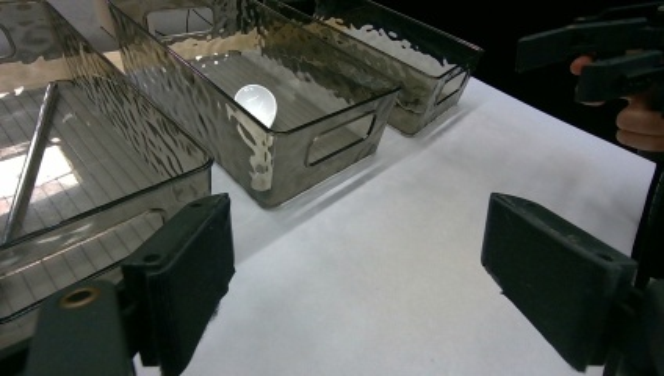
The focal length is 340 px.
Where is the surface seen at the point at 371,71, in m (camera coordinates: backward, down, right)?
(-0.328, -0.113, 0.039)

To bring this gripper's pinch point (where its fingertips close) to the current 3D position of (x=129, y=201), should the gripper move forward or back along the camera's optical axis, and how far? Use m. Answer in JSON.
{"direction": "forward", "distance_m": 0.048}

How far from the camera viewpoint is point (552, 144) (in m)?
0.455

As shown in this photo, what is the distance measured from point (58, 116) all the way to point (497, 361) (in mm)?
400

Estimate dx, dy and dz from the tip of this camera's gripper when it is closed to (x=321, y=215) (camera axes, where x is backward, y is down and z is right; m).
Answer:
(-0.169, 0.015, -0.018)

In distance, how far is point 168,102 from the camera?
1.043 feet

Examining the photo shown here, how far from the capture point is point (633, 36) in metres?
0.244

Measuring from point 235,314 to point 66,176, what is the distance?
0.563 feet

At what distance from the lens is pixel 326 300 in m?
0.229

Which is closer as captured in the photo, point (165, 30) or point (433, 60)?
point (165, 30)

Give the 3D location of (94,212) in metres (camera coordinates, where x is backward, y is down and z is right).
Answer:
(-0.152, 0.011, -0.107)

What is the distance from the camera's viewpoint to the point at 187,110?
297mm

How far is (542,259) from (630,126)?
27.7cm

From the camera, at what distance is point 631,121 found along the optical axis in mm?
264

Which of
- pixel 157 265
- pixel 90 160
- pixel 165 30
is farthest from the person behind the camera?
pixel 165 30

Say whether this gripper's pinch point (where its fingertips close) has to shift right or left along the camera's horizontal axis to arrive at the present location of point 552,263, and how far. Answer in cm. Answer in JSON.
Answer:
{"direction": "right", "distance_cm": 3.7}

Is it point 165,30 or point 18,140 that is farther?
point 165,30

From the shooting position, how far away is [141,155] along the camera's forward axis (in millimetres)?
279

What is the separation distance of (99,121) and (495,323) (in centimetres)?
36.7

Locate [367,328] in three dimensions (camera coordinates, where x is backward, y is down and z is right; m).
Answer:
(-0.220, 0.091, 0.023)

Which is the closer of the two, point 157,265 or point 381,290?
point 157,265

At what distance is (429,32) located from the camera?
1.561ft

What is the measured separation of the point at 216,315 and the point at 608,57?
0.334m

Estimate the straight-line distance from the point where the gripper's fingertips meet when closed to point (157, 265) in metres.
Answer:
0.066

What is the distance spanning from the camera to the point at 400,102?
380 mm

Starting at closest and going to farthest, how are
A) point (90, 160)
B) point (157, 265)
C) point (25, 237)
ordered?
point (157, 265), point (25, 237), point (90, 160)

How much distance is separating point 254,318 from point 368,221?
0.403ft
